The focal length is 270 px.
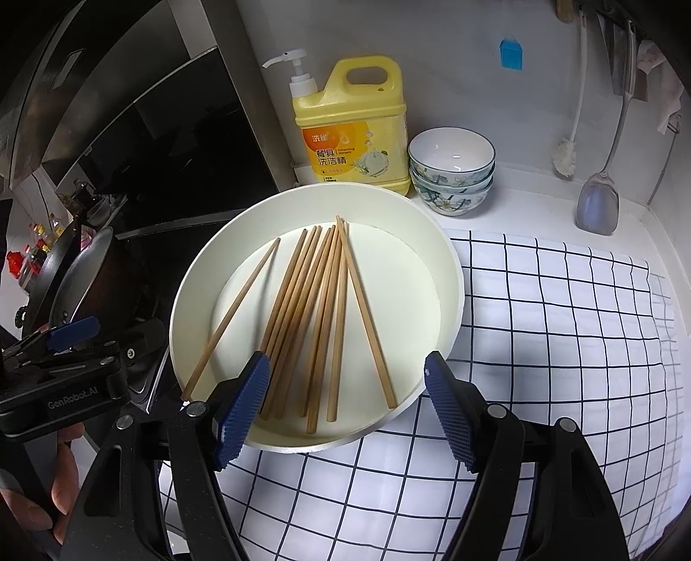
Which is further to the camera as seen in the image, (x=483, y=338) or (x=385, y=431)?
(x=483, y=338)

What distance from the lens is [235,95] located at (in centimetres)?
25.4

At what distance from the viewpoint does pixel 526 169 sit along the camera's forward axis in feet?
1.090

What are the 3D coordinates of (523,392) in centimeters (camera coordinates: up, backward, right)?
(-9.7, -20.9, 17.6)

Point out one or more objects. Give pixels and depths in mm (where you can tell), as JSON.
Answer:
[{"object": "yellow detergent bottle", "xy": [354, 133], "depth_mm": 284}, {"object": "cream round tray", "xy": [436, 241], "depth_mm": 243}, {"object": "spatula", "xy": [597, 202]}]

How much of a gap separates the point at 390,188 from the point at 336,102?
14.6cm

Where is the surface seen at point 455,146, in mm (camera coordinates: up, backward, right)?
(206, -304, 151)

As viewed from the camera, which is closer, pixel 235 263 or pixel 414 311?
pixel 414 311

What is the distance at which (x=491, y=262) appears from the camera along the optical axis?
0.290 metres

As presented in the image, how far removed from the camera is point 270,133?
0.347m

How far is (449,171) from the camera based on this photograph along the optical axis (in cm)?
26.7

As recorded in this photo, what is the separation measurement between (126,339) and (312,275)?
214 mm

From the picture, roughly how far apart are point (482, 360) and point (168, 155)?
0.558 metres

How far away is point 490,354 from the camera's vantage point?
0.780 ft

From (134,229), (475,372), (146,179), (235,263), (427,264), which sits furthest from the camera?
(134,229)

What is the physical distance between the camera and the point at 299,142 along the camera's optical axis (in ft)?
1.308

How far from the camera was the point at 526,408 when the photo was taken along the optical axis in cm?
20.0

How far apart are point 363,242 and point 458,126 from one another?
239 mm
